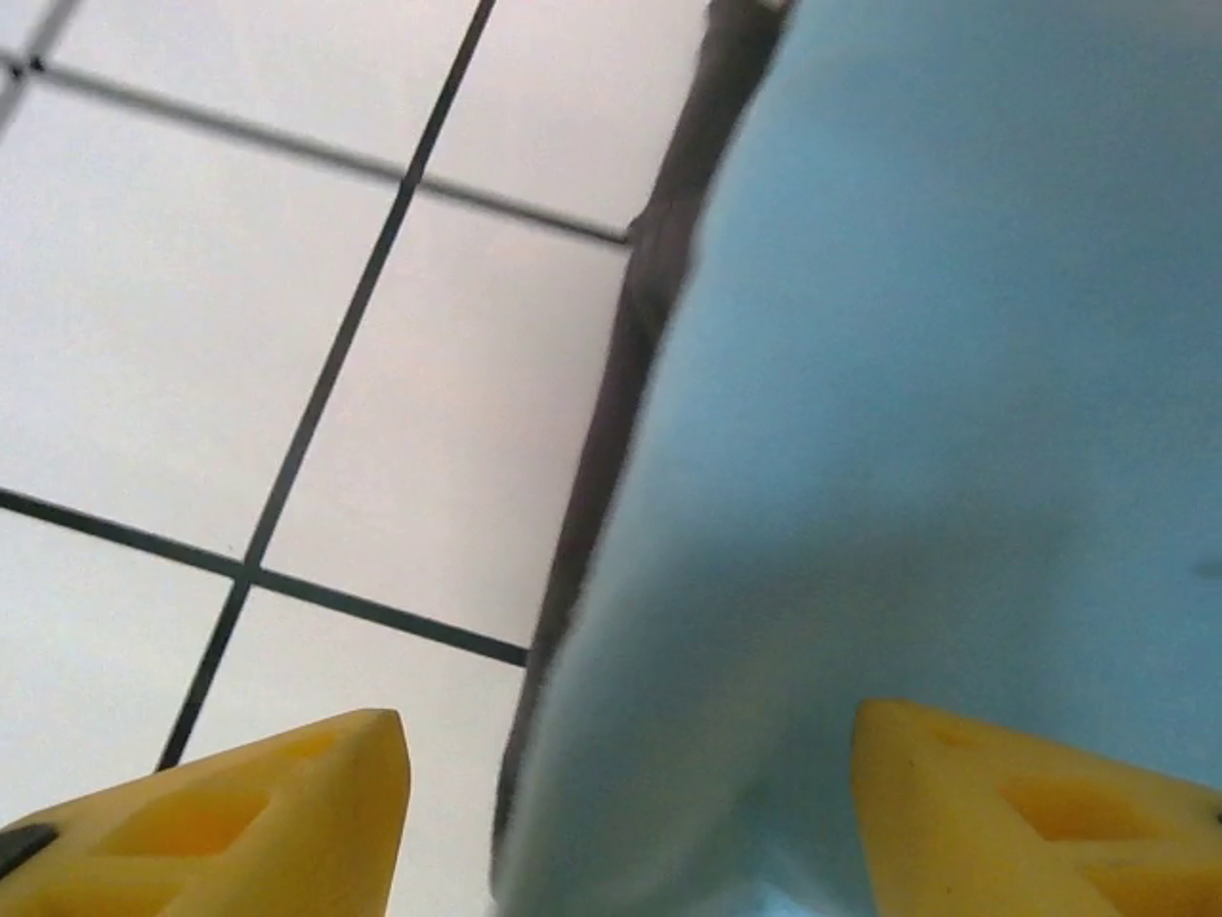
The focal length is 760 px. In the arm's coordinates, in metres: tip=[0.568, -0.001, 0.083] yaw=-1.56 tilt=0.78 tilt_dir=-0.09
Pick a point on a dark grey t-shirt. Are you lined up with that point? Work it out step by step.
Dark grey t-shirt: at (640, 325)
Spot straight below the gripper: (594, 730)
Error right in the image ≈ 0.010 m
Error up in the image ≈ 0.084 m
Image right, in the arm's axes = (cos(yaw), sin(yaw)) = (cos(-1.56), sin(-1.56)) = (0.011, -1.000)
Image up, in the arm's axes = (-sin(yaw), cos(yaw)) = (1.000, 0.011)
Move = error right · image right + error up · image up = 0.010 · (0.011, -1.000) + 0.084 · (1.000, 0.011) = (0.084, -0.009) m
New position = tip + move = (0.568, -0.001) + (0.084, -0.009) = (0.652, -0.010) m
Length of the move = √(0.084² + (-0.009)²) = 0.084 m
Lined up (within 0.02 m)? 0.084 ≥ 0.02, so no
